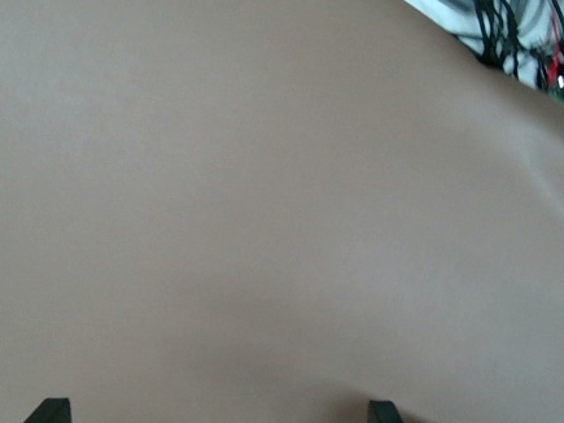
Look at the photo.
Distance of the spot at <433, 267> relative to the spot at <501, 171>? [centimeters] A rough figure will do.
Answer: The Euclidean distance from the spot at <501, 171> to the spot at <433, 267> measures 16 cm.
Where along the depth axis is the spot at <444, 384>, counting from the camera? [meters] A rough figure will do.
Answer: Relative to the camera, the spot at <444, 384> sits at a depth of 0.68 m.
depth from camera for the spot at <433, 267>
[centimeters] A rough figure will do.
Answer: From where the picture was taken, the spot at <433, 267> is about 67 cm away.
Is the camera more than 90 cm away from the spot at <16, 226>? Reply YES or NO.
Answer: NO
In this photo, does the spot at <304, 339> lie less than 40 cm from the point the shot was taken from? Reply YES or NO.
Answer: NO
